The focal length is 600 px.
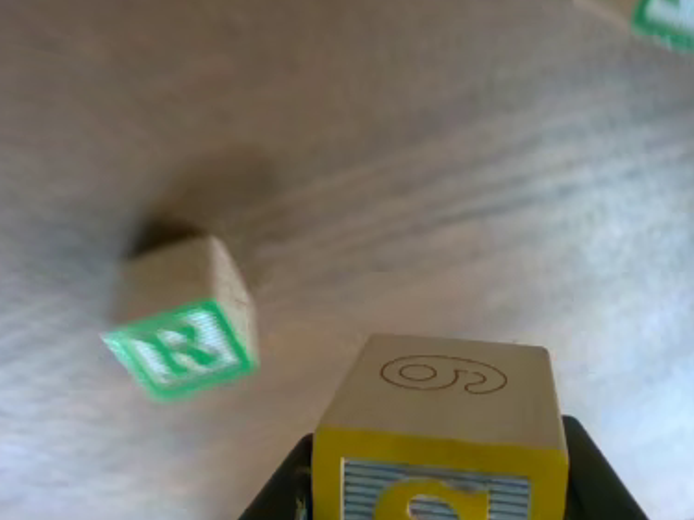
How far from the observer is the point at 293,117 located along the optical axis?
16.7 cm

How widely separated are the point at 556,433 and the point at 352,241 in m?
0.128

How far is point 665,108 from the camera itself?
0.183m

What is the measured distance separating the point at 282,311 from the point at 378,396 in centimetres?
12.8

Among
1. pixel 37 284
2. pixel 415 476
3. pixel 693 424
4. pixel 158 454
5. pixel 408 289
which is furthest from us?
pixel 693 424

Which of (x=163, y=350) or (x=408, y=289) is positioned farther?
(x=408, y=289)

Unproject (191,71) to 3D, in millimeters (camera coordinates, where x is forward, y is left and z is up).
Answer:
(156, 38, 47)

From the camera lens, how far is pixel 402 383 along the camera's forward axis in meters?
0.085

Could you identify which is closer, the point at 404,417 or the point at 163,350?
the point at 404,417

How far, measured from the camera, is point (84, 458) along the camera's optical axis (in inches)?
9.14

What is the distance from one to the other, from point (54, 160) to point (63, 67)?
0.025m

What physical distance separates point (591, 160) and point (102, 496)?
0.222m

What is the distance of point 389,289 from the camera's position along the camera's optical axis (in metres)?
0.208

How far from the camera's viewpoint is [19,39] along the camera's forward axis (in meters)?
0.146

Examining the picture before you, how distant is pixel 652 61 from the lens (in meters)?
0.172

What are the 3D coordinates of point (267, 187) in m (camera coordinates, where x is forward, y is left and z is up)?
(0.178, 0.022, 0.021)

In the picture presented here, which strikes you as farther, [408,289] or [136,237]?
[408,289]

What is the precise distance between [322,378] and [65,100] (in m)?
0.126

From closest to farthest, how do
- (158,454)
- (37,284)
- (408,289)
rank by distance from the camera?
(37,284) → (408,289) → (158,454)

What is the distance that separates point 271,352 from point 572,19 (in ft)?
0.477

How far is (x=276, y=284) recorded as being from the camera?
200mm

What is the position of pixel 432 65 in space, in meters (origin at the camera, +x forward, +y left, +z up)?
(0.163, -0.024, 0.054)

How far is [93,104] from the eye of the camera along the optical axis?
0.157 metres
